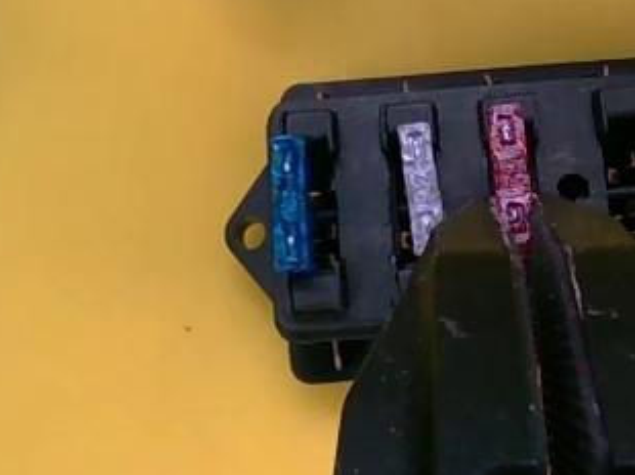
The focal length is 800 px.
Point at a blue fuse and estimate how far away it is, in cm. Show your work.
Pixel: (291, 209)
Edges: (287, 135), (295, 272)
Span in the image = sqrt((295 - 287)^2 + (272 - 135)^2) = 137 px
Real span ≈ 2.0 cm
Distance = focal length * real span / span in the image = 800 * 2.0 / 137 = 11.7 cm
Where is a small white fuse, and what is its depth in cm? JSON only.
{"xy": [414, 136], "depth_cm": 11.7}
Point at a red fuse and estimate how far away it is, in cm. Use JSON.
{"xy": [506, 127], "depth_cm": 11.6}
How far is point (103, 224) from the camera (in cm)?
14.5
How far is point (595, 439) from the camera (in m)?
0.06
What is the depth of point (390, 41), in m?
0.15
